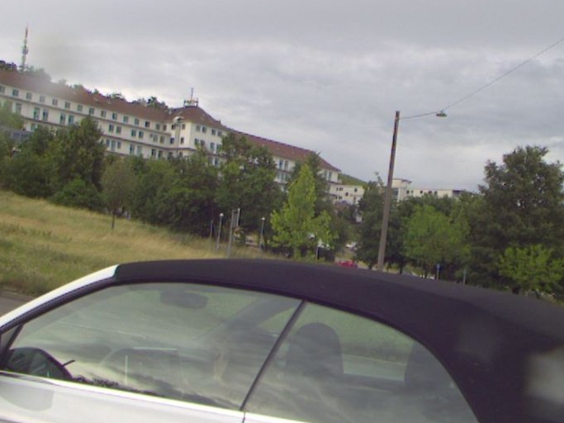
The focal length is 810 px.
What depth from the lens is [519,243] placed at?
246ft

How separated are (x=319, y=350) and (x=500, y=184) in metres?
80.0

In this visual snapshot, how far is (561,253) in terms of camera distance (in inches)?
2920

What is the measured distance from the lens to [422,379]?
3044mm

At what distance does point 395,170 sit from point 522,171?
38007 millimetres

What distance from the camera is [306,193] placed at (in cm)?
4800

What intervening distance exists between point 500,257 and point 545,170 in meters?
11.6

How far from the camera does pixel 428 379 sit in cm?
289

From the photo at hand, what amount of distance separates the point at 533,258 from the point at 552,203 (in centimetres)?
883

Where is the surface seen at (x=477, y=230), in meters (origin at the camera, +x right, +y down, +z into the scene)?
(18.65, 1.77, 77.04)

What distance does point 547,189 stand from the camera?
76.6 metres

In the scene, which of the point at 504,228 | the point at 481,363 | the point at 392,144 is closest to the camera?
the point at 481,363

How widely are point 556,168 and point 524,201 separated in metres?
6.35

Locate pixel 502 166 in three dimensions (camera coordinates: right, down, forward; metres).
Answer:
(21.73, -4.21, 80.12)

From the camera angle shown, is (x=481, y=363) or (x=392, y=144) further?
(x=392, y=144)

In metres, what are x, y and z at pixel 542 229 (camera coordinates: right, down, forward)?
(24.01, 1.63, 74.48)

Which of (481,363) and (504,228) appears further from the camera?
(504,228)

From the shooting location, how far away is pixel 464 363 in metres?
2.02

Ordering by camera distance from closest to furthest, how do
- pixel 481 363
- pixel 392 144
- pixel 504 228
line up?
pixel 481 363
pixel 392 144
pixel 504 228

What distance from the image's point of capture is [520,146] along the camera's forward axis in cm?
7861

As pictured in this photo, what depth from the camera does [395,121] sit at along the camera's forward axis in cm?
4442

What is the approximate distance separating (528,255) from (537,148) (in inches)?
391
